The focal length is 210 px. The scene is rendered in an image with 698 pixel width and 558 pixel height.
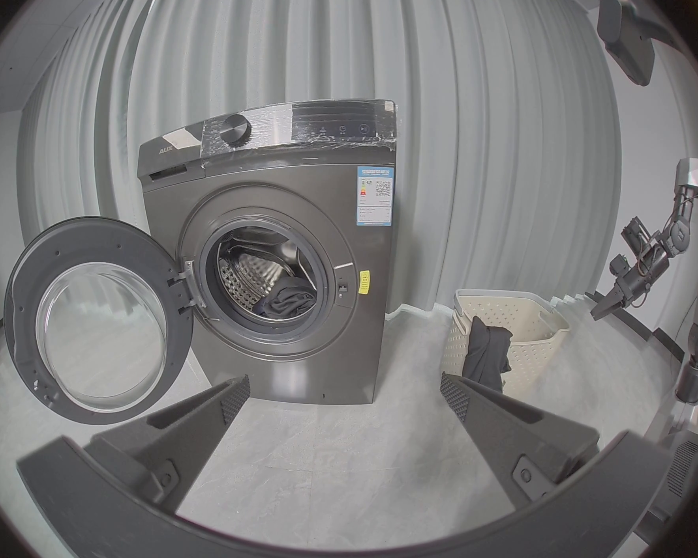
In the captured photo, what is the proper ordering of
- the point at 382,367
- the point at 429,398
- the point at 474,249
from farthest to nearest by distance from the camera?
the point at 474,249 → the point at 382,367 → the point at 429,398

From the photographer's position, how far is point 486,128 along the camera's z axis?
2.389 feet

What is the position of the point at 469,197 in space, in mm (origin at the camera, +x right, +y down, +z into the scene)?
(617, -410, 911)

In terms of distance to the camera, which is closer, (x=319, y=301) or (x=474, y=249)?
(x=319, y=301)

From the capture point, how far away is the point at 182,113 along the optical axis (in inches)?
25.27

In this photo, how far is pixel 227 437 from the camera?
0.497 metres

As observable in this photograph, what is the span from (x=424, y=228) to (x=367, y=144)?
789mm

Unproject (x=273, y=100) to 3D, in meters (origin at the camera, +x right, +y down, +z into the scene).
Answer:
(-0.331, -0.801, 0.690)

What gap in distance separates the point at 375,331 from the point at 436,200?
766 mm

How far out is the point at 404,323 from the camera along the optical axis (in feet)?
3.623

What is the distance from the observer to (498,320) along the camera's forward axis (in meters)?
0.712

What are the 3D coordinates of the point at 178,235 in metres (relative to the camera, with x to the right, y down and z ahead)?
(-0.408, -0.103, 0.392)

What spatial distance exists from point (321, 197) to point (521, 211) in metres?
1.234

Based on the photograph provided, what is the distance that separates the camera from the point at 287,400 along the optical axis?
63.5cm

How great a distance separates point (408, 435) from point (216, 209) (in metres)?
0.826

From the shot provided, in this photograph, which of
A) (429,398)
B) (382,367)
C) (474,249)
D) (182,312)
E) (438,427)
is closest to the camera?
(182,312)

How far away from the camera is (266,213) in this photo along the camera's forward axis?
0.388 m

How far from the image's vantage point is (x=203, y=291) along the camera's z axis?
0.456 meters

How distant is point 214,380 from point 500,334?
0.911 m

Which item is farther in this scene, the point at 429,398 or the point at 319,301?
the point at 429,398

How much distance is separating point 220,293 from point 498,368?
2.569 feet

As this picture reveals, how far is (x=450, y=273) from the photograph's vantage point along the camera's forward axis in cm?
111.3
